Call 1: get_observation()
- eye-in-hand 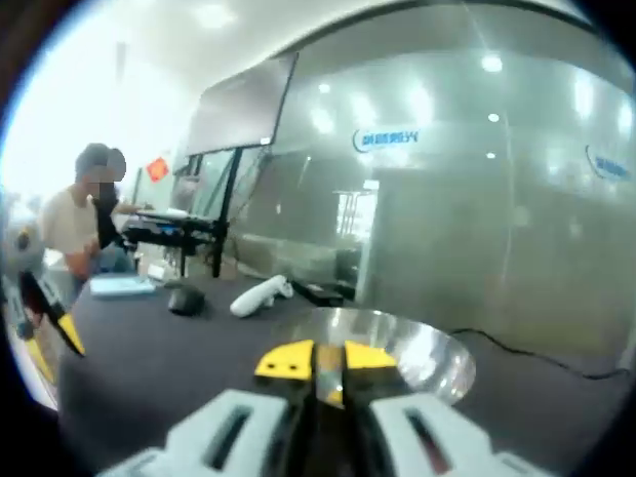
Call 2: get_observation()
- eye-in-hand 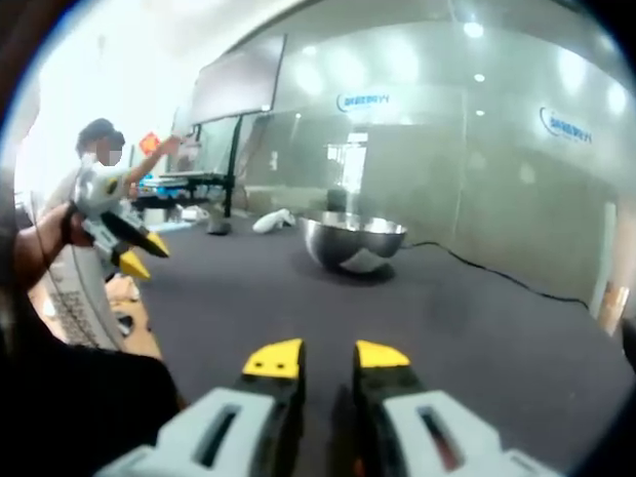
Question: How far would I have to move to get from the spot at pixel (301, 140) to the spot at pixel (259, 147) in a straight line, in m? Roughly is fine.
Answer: Just about 0.34 metres.

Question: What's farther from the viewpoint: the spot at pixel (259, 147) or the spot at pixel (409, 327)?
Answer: I think the spot at pixel (259, 147).

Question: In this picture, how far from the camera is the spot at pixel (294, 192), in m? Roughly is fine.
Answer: 1.03 metres from the camera.

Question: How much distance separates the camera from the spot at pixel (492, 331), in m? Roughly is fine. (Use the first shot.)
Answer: That's 0.38 metres.

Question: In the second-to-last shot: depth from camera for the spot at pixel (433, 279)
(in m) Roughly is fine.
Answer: 0.52 metres or so.

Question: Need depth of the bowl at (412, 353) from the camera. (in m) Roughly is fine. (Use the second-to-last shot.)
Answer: The bowl at (412, 353) sits about 0.22 metres away.

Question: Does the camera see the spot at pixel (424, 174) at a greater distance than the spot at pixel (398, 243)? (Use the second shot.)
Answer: yes

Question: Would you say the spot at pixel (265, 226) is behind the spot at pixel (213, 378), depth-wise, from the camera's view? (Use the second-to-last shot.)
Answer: yes

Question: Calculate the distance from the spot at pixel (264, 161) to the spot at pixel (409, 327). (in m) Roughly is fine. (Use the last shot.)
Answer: Roughly 1.15 metres.

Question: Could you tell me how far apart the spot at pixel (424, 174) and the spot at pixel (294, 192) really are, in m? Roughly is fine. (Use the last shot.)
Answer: Looks like 0.60 metres.

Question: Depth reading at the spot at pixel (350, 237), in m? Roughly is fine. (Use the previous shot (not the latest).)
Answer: The spot at pixel (350, 237) sits about 0.72 metres away.

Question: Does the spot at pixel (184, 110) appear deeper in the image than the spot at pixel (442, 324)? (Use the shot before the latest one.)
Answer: yes

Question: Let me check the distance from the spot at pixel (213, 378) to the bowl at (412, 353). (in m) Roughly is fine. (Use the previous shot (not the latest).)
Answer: Somewhere around 0.24 metres.

